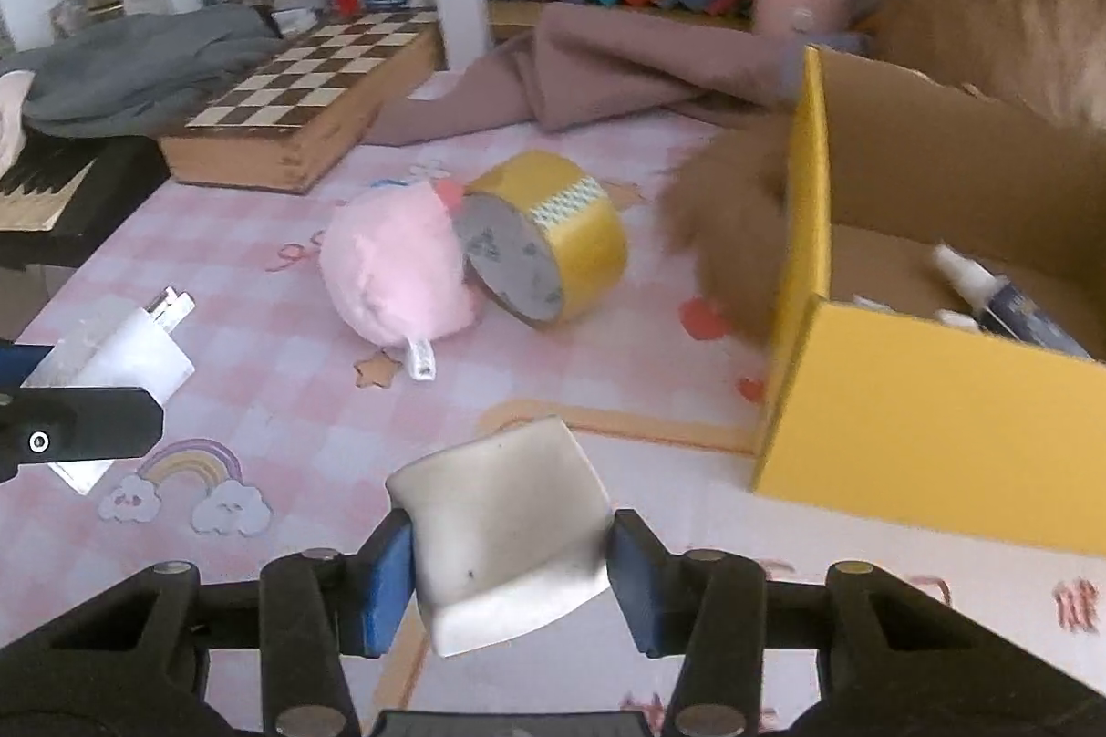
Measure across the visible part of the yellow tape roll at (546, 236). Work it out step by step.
True size ~ 8.8 cm
Opposite edges: (495, 165), (587, 313)
Size in pixels = sqrt((587 - 495)**2 + (313 - 165)**2) = 174 px
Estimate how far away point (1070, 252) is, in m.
0.33
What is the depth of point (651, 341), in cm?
35.1
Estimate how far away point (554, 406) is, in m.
0.33
